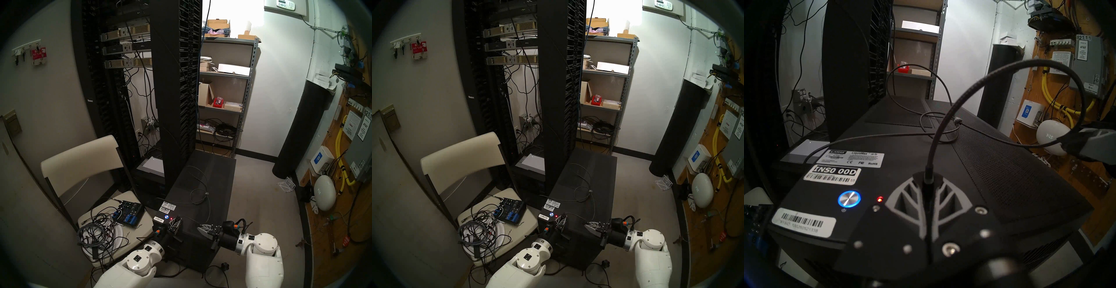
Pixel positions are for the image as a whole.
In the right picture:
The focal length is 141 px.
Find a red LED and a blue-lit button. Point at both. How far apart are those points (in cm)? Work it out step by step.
Red LED: at (880, 199), depth ≈ 11.2 cm
Blue-lit button: at (848, 199), depth ≈ 10.6 cm
Difference in the image plane ≈ 2.5 cm
Depth difference = 11.2 - 10.6 = 0.6 cm
Straight-line distance = √(difference in the image plane² + depth difference²) = √(2.5² + 0.6²) = 2.6 cm
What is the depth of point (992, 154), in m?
0.220
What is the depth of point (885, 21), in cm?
48.9
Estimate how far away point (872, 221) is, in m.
0.072
